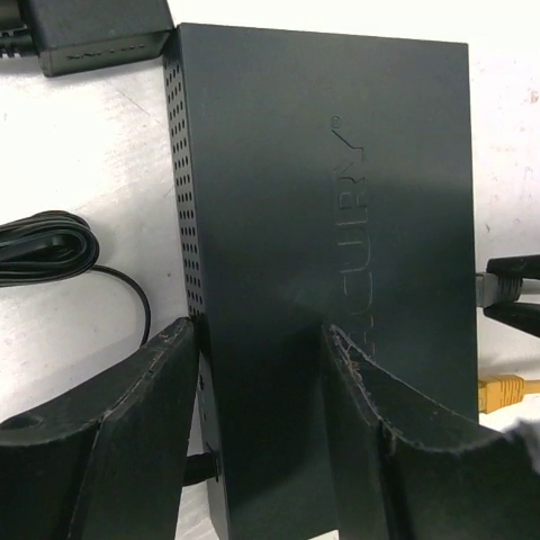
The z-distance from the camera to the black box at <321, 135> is 14.3 centimetres.
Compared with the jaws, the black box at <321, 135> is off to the right.
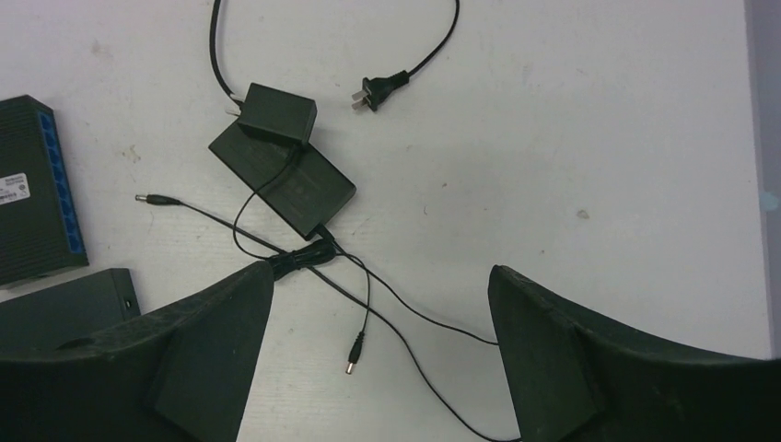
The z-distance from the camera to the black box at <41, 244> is 29.8 centimetres.
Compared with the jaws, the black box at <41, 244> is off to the left.
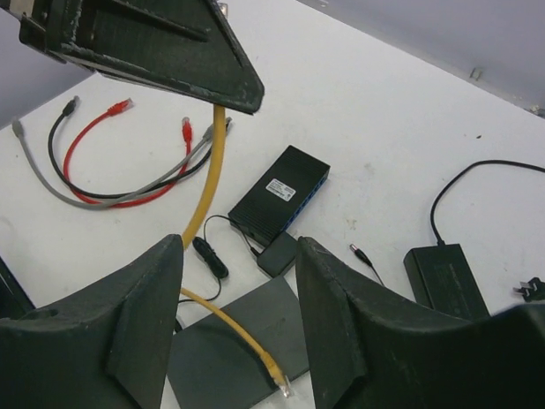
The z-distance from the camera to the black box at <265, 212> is 48.3 centimetres.
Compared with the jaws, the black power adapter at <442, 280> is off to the right.
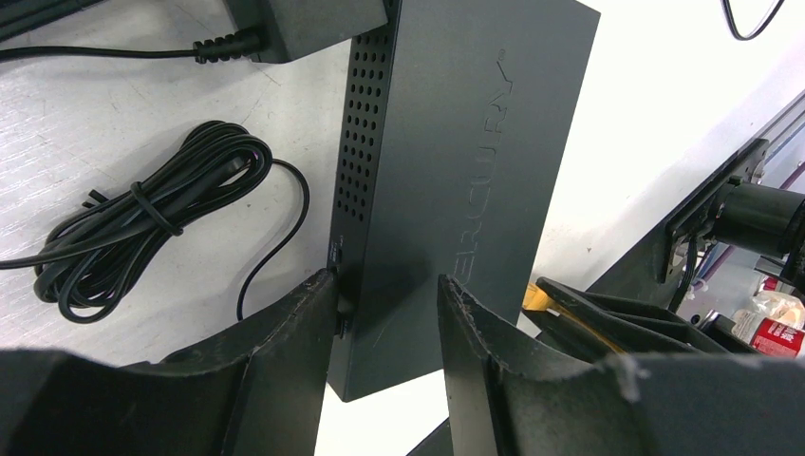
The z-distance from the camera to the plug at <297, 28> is 9.8 centimetres.
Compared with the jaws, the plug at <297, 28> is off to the left.
